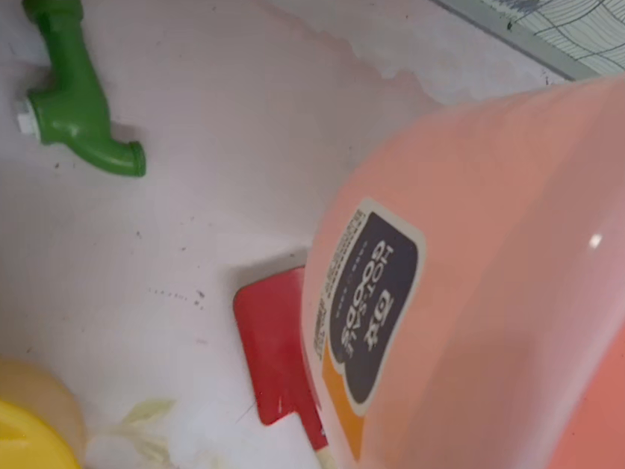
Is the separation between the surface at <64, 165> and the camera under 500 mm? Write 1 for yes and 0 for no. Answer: 1
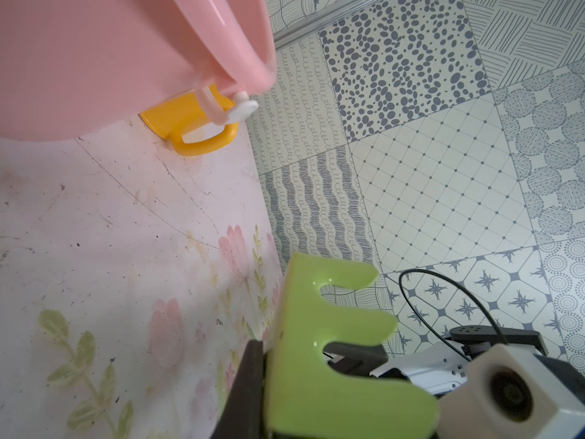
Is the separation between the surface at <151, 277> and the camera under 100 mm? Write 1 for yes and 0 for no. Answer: 0
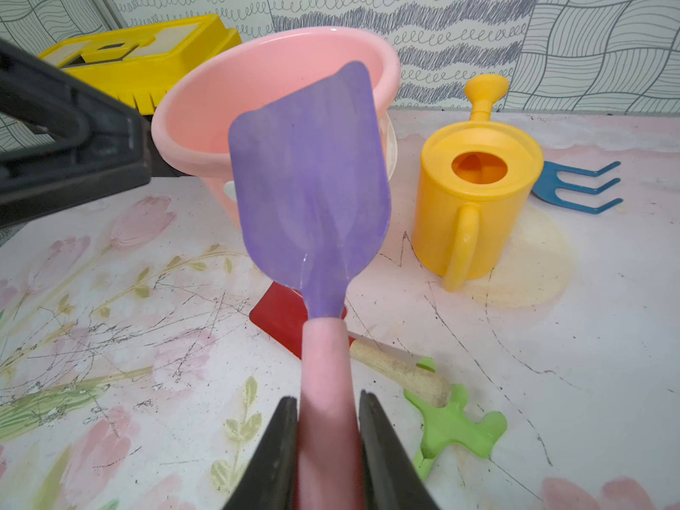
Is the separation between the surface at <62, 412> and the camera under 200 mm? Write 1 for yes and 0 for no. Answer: 0
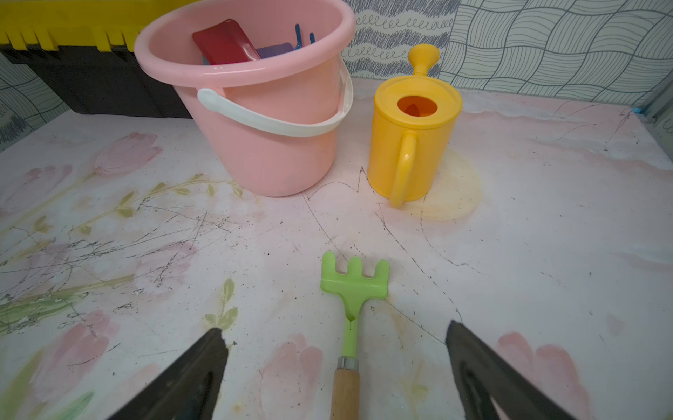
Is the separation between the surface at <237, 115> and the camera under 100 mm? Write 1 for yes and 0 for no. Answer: 0
